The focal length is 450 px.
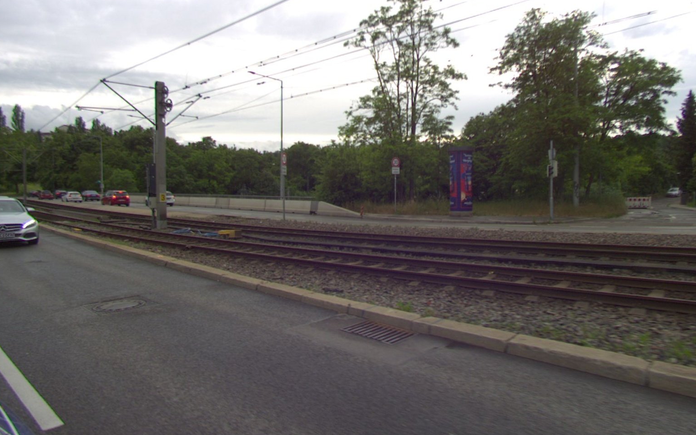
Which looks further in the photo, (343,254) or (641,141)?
(641,141)

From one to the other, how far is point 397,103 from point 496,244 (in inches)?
919

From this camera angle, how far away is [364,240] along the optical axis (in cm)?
1379

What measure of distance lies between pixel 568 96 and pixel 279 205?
21542 mm

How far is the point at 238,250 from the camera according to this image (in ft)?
43.1

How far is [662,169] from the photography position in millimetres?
73087

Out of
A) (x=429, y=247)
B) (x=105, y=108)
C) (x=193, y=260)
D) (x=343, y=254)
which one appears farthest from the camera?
(x=105, y=108)

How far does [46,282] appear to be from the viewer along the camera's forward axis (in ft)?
26.4

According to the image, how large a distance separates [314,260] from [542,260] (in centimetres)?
454

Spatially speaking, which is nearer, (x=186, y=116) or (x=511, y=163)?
(x=186, y=116)

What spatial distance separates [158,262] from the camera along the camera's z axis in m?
9.99

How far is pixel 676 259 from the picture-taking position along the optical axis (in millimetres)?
8354

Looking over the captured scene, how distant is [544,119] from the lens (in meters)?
27.9

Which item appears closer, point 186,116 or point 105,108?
point 105,108

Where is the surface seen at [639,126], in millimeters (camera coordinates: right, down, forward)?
(20142, -6090, 30180)

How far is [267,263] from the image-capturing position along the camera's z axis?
1039 cm

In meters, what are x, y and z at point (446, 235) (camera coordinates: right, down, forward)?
(3.16, 0.56, 14.39)

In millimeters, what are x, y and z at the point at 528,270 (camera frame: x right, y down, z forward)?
(3216, 914, 7981)

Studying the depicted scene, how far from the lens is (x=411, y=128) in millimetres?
35126

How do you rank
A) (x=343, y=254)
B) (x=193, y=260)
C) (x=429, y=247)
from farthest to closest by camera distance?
(x=429, y=247)
(x=343, y=254)
(x=193, y=260)

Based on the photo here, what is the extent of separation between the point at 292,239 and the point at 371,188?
1978 cm

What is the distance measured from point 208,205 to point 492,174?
2740 cm

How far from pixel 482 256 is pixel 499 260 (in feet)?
1.22
